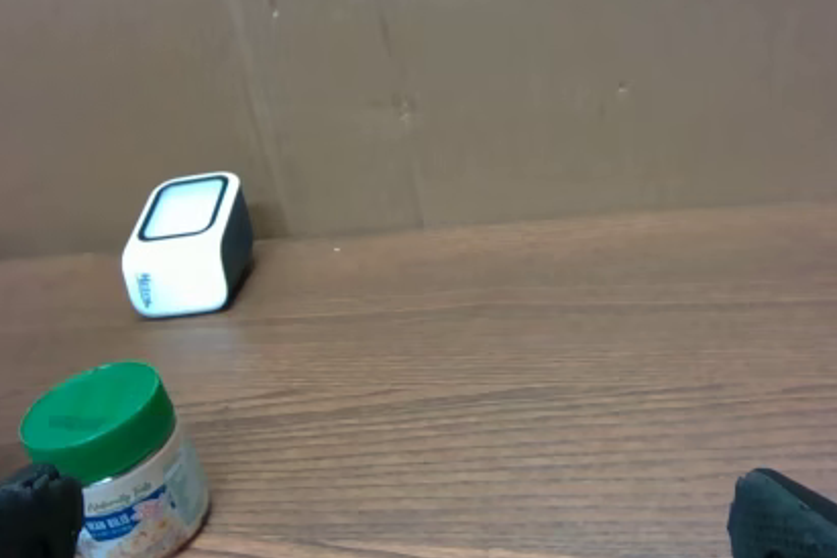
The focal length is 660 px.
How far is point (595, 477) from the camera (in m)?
0.331
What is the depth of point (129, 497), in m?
0.306
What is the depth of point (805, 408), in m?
0.348
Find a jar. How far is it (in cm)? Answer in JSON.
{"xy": [100, 426], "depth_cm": 29.9}
